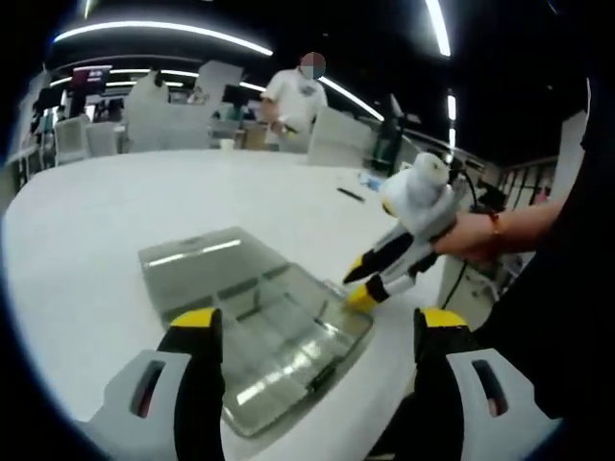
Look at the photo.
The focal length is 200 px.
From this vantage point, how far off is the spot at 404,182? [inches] 7.3 inches, roughly.
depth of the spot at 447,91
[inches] It's 110.5 inches away.
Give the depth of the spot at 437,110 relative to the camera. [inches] 144.2 inches or so.
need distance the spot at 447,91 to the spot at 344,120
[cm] Straight line: 350.7 centimetres.
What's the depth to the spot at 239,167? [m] Somewhere near 0.744 metres.
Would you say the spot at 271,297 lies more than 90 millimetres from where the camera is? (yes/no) Yes
